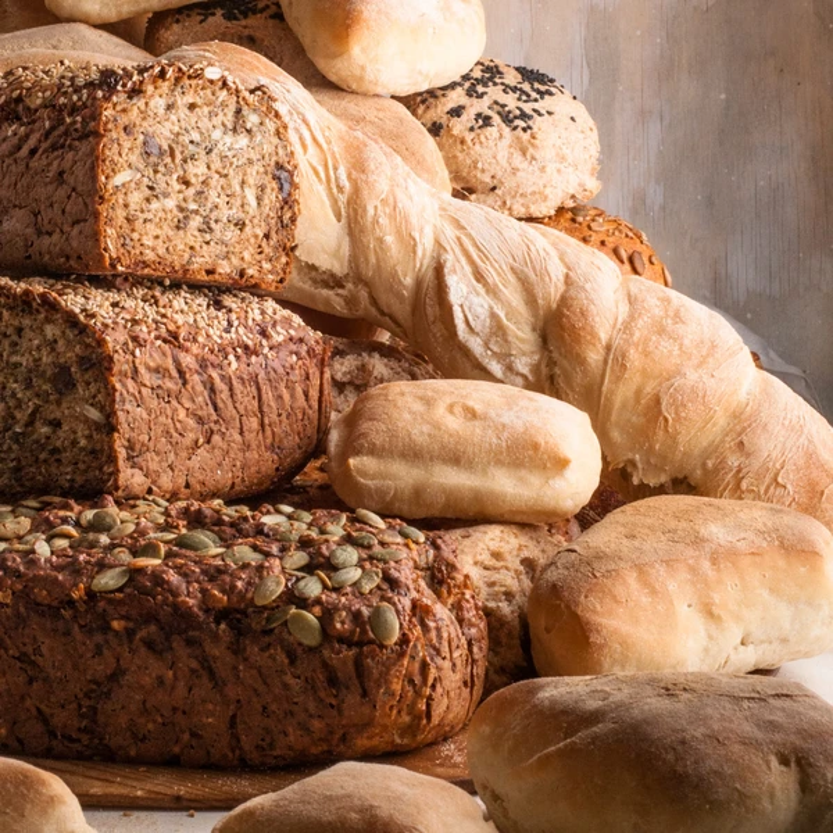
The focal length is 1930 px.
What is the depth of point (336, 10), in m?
1.22
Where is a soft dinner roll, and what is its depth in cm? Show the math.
Location: (361, 805)
Endpoints: (214, 828), (475, 803)
Size in pixels = sqrt((475 - 214)**2 + (828 - 803)**2) = 262 px
Real size ~ 9.0 cm
Distance from the camera = focal length * real size / size in pixels = 1930 * 9.0 / 262 = 66.3 cm
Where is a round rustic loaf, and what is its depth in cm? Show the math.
Location: (464, 451)
Endpoints: (328, 443), (600, 460)
Size in pixels = sqrt((600 - 328)**2 + (460 - 443)**2) = 273 px
Real size ~ 13.4 cm
Distance from the camera = focal length * real size / size in pixels = 1930 * 13.4 / 273 = 94.7 cm
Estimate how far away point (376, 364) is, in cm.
111.5
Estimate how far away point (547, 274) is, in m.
1.13
